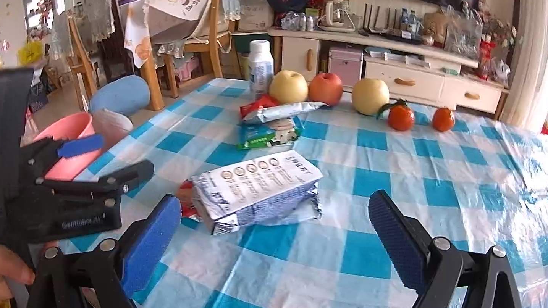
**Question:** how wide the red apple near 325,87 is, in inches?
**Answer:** Around 2.8 inches.

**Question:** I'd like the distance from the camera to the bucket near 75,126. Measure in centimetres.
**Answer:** Around 40.0 centimetres.

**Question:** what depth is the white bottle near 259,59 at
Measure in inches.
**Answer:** Around 18.5 inches.

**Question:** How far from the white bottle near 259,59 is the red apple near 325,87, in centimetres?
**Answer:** Around 14.8 centimetres.

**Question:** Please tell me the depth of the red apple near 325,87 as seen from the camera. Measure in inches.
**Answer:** Around 18.6 inches.

